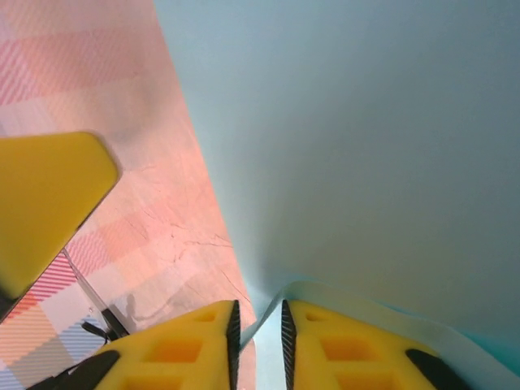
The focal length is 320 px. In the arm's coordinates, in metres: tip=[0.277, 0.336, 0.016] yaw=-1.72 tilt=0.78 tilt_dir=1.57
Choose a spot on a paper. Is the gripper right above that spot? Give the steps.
Paper: at (366, 146)
Where the gripper would land: (272, 306)
Error right in the image ≈ 0.019 m
Error up in the image ≈ 0.057 m
Image right, in the arm's axes = (cos(yaw), sin(yaw)) = (cos(-1.72), sin(-1.72)) = (-0.149, -0.989)
Image up, in the arm's axes = (-sin(yaw), cos(yaw)) = (0.989, -0.149)
Move = error right · image right + error up · image up = 0.019 · (-0.149, -0.989) + 0.057 · (0.989, -0.149) = (0.054, -0.027) m
Goal = tip + move = (0.277, 0.336) + (0.054, -0.027) = (0.331, 0.309) m
Length of the move = √(0.054² + (-0.027)²) = 0.060 m
Lined up (within 0.02 m)? 0.060 ≥ 0.02, so no
